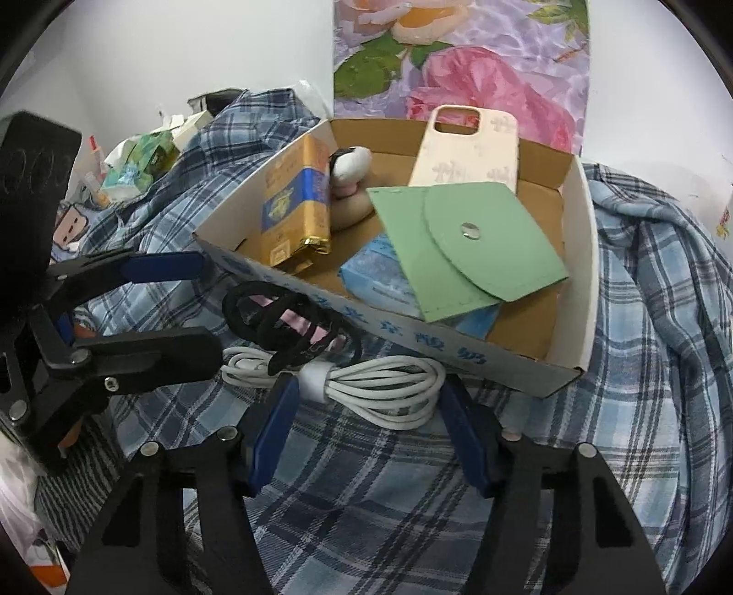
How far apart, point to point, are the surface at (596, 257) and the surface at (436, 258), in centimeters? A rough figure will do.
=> I'd say 8 centimeters.
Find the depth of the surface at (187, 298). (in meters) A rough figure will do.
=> Roughly 0.18 meters.
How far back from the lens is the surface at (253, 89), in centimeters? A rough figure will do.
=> Depth: 42 centimeters.
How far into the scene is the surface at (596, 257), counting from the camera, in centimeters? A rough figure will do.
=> Somewhere near 10 centimeters.
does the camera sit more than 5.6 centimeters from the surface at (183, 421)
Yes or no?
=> yes
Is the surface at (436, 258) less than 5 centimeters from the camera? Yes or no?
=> no
